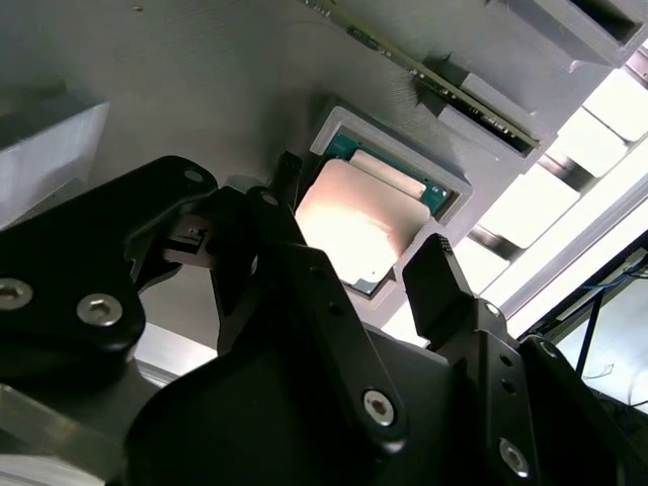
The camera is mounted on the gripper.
Please tell me whether the point at (361, 151) or the point at (378, 286) is farther from the camera. point at (378, 286)
Which of these is closer to the viewer: the point at (376, 120) or the point at (453, 335)? point at (453, 335)
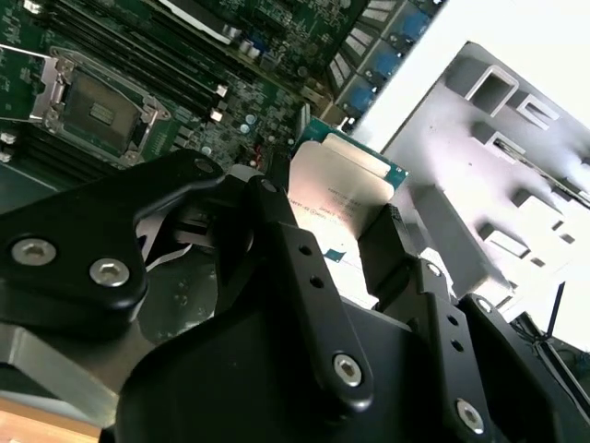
Please tell me whether the point at (547, 63) or the point at (97, 188) is farther from the camera. point at (547, 63)
Which of these is closer to the viewer: the point at (84, 406) or the point at (59, 76)? point at (84, 406)
